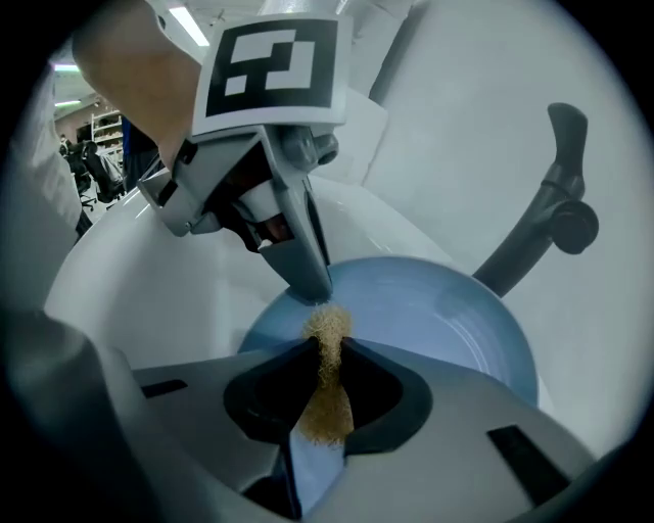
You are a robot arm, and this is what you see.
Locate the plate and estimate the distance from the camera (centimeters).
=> (x=438, y=305), 12.0 centimetres
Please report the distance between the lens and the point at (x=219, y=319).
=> 15.4 centimetres
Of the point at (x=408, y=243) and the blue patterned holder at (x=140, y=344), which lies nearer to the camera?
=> blue patterned holder not visible
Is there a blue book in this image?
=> nope
